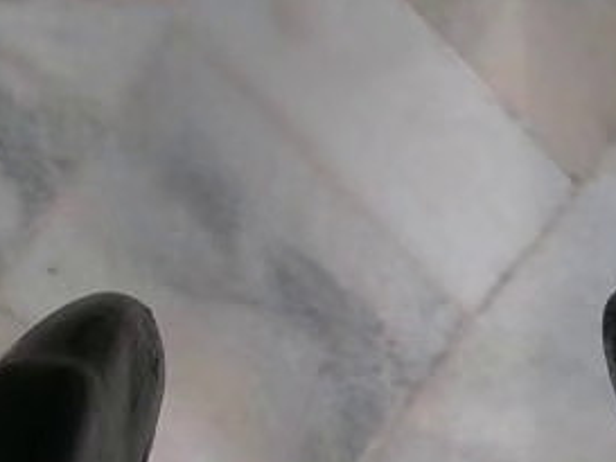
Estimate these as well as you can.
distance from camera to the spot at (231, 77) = 25.7 in
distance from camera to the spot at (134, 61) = 25.9 in
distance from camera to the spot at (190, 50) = 25.8 in
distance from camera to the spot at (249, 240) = 25.3 in
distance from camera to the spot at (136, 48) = 26.0 in
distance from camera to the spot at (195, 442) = 24.8 in
